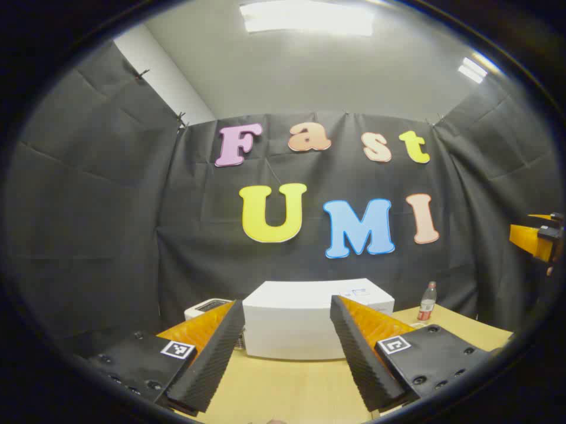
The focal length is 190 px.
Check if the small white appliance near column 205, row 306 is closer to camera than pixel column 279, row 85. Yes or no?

yes

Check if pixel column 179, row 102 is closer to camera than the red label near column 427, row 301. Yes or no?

no

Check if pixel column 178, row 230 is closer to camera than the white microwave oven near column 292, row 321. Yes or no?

no

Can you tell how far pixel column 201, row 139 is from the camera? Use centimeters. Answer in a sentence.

Seen from the camera, pixel column 201, row 139 lies at a depth of 115.3 centimeters.

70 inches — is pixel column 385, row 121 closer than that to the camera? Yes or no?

yes

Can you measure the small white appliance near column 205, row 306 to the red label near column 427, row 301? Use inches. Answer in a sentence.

distance from the small white appliance near column 205, row 306 to the red label near column 427, row 301 is roughly 35.2 inches

